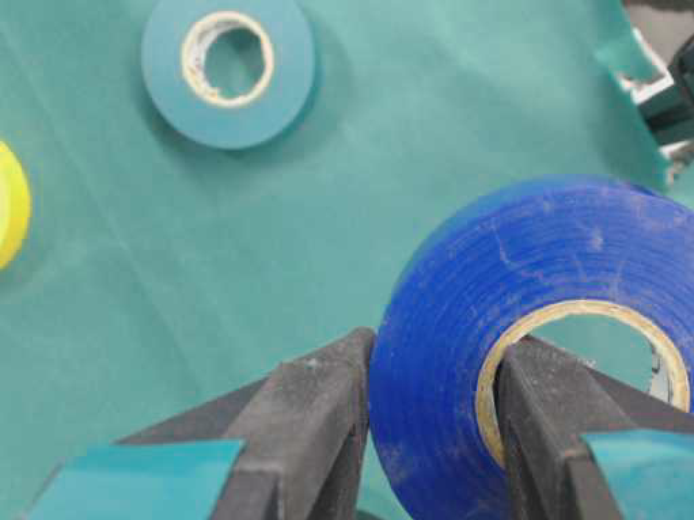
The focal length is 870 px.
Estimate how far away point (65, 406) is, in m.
0.394
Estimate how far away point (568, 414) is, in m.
0.104
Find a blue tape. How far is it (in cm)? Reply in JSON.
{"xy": [227, 128], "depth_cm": 35.8}
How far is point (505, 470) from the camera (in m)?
0.136
